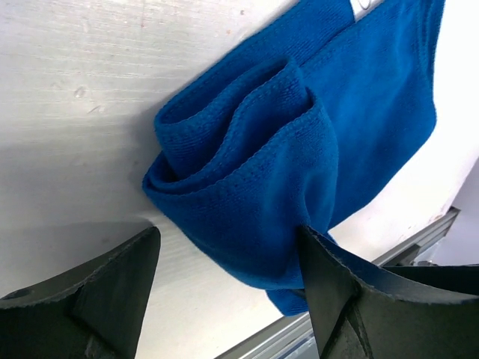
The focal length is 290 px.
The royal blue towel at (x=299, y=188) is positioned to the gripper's right.
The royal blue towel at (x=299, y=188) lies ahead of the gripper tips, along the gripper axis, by 0.9 cm.
